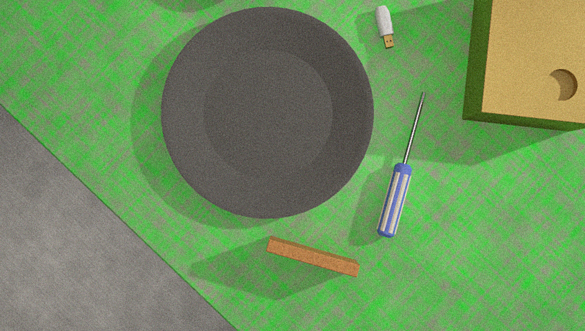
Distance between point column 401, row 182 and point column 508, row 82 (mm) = 133
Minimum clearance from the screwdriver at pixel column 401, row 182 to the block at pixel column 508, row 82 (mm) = 40
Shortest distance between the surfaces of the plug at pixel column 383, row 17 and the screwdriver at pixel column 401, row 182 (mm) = 53
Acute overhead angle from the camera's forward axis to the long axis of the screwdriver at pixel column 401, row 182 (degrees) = 16
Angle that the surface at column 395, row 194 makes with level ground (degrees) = 8
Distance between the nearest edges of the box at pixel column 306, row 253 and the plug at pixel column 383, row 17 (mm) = 211
